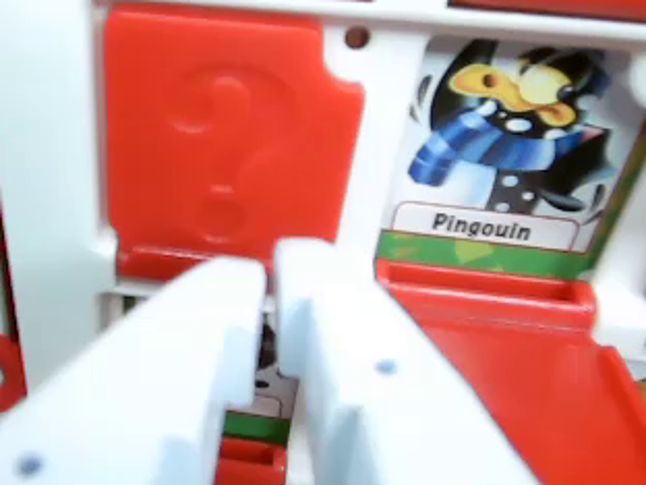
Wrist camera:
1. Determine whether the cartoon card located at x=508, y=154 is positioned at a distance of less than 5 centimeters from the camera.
no
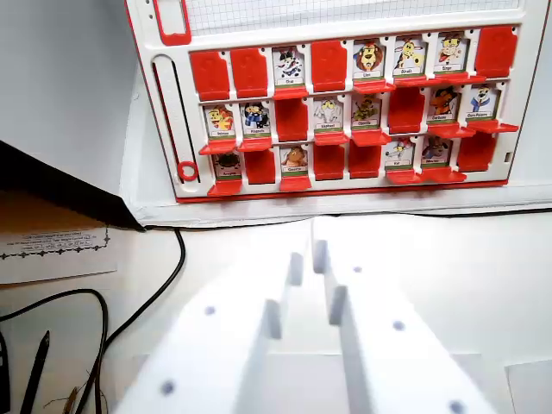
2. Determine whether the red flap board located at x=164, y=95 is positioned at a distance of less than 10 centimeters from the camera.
no
